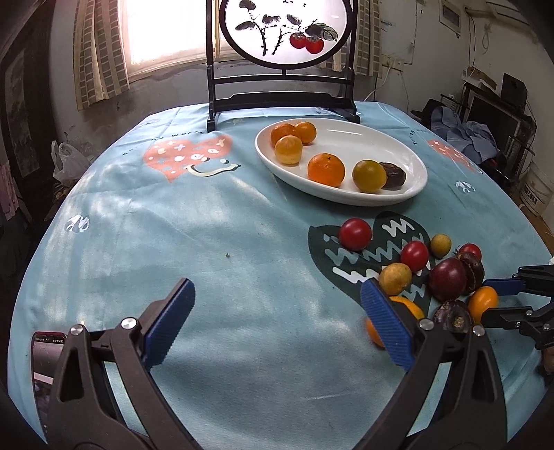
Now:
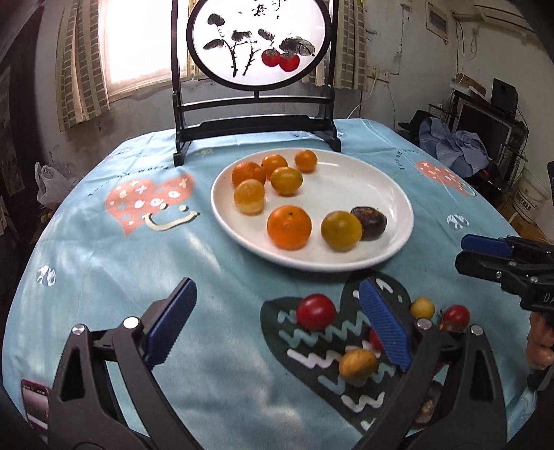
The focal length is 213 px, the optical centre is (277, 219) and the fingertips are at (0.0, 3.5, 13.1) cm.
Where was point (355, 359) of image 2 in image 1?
[394, 268]
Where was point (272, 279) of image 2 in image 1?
[314, 212]
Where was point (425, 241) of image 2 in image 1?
[438, 199]
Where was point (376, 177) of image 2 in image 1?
[393, 143]
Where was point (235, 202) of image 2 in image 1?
[276, 154]
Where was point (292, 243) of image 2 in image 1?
[331, 183]
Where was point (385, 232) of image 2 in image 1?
[404, 184]
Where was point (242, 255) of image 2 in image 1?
[285, 195]
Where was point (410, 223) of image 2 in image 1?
[425, 177]
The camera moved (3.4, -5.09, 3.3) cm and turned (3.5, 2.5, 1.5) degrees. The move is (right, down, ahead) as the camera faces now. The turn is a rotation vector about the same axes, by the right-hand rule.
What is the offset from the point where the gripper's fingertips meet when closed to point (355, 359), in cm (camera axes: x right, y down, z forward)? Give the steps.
Same point in image 1: (394, 268)
Lens distortion: too large to triangulate
Estimated depth ~ 11.8 cm
Right of the camera ~ 5.5 cm
Down from the camera ~ 9.8 cm
From the fingertips = (right, down, depth) - fingertips = (5.5, 9.8, 11.8) - (0.0, 3.5, 13.1) = (5.5, 6.3, -1.3) cm
Between the fingers? no
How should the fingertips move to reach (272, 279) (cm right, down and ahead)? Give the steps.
Same point in image 1: (314, 212)
Lens distortion: small
Corrected for the turn = (314, 212) rotated by (-3.5, -2.5, -1.5) degrees = (304, 224)
Shift in y = 224 - 279 = -55 px
Pixels from centre = 224 - 219 = 5 px
Depth = (focal length * move down - pixels from centre * move ahead) / shift = (213 * (-5.09) - 5 * 3.3) / (-55) = (-1084.17 - 16.5) / (-55) = -1100.67 / (-55) = 20.0 cm
Right of the camera ~ -0.5 cm
Down from the camera ~ 5.8 cm
From the fingertips = (right, down, depth) - fingertips = (-0.5, 5.8, 20.0) - (0.0, 3.5, 13.1) = (-0.5, 2.3, 6.9) cm
Between the fingers? no
